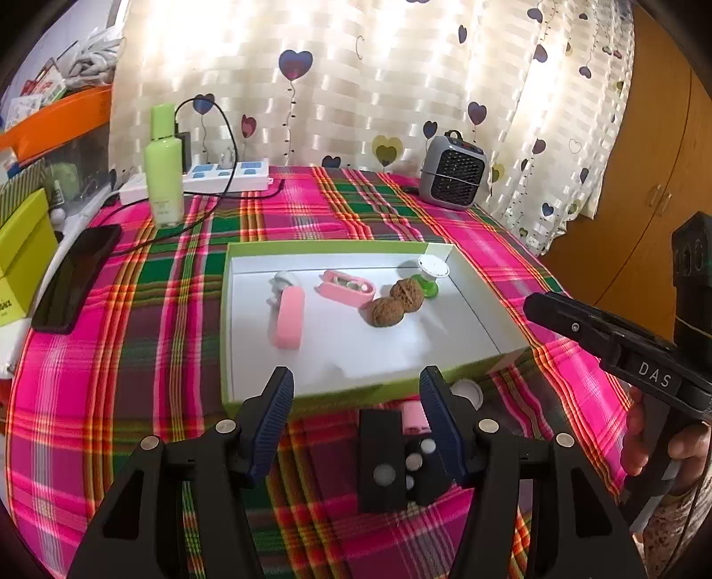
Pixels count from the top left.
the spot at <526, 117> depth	50.0 cm
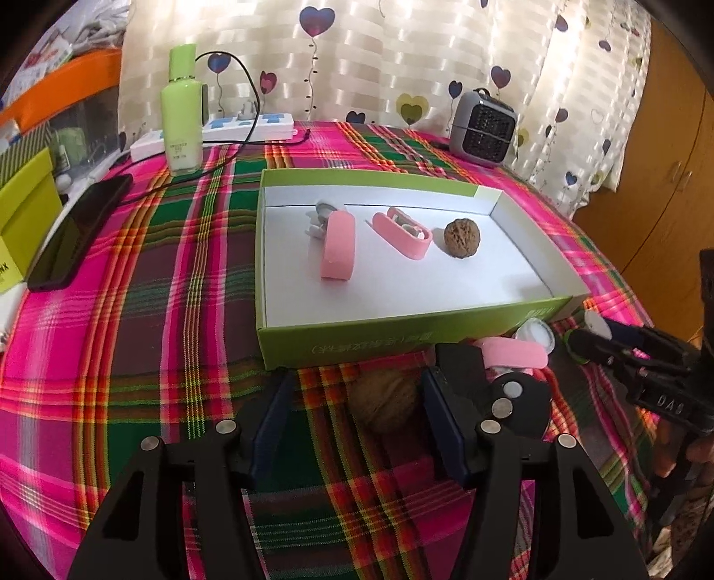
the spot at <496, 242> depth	23.7 cm
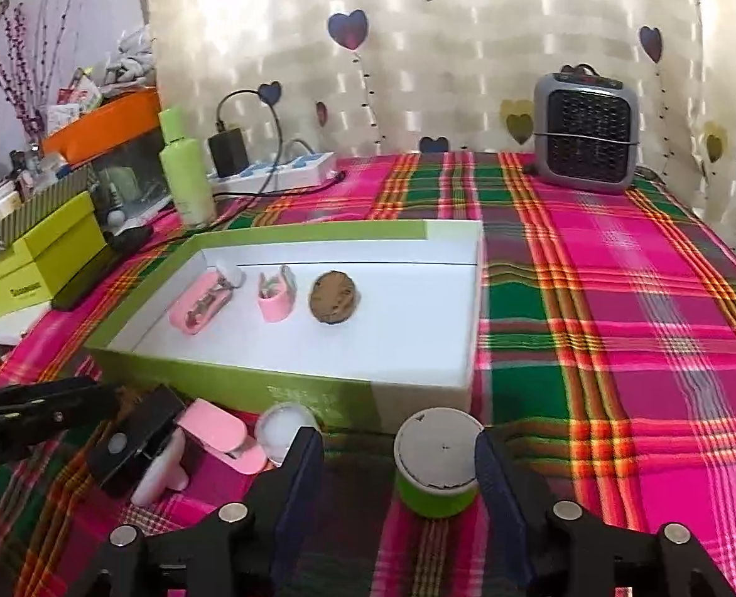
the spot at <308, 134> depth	60.7 cm
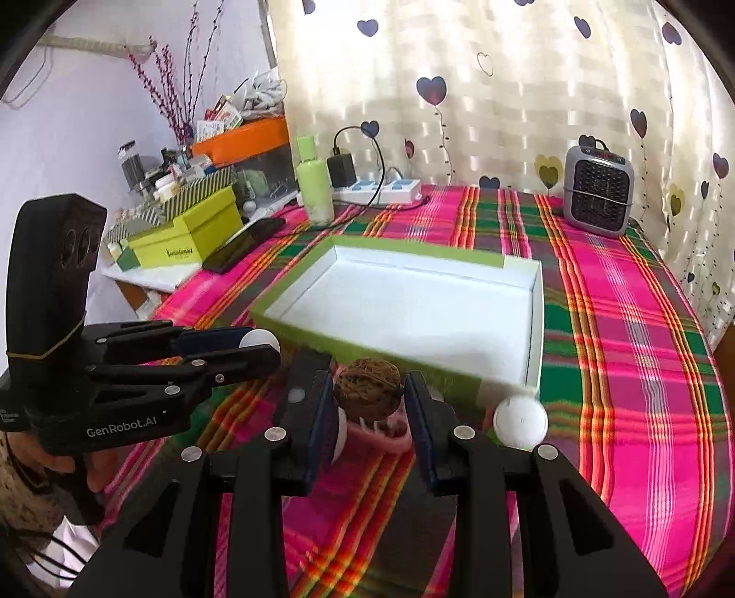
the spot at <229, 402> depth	21.2 cm
